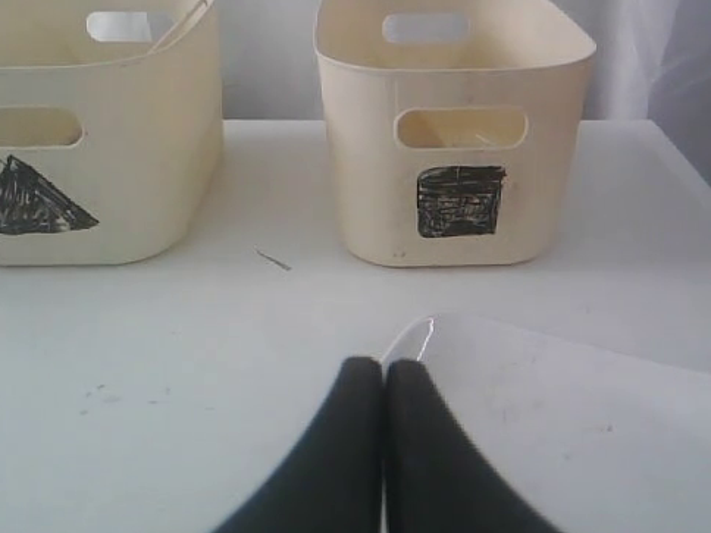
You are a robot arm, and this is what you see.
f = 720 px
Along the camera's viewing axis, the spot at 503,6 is 57.2 cm out.
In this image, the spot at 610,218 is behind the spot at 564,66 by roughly 14.5 cm.
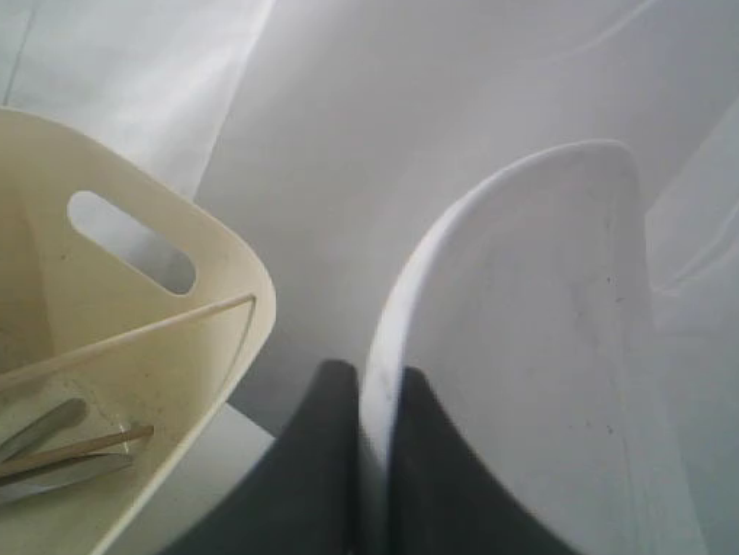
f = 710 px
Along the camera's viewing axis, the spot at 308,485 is 8.1 cm out.
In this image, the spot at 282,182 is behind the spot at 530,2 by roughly 8.5 cm.
